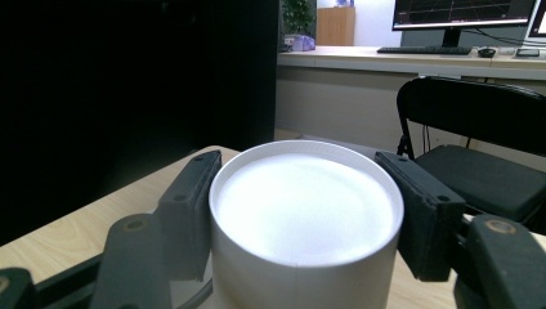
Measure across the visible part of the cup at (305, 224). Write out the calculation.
Physical size ~ 4.9 cm
Edges: (213, 224), (401, 224)
Size in pixels = 401 - 213 = 188 px
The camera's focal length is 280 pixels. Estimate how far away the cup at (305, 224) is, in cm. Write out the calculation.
Distance = focal length * physical size / size in pixels = 280 * 4.9 / 188 = 7.3 cm
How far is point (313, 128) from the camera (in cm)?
175.4
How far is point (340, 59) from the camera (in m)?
1.487
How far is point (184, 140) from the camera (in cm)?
145.2
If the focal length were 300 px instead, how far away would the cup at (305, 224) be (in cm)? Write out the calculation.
Distance = focal length * physical size / size in pixels = 300 * 4.9 / 188 = 7.8 cm
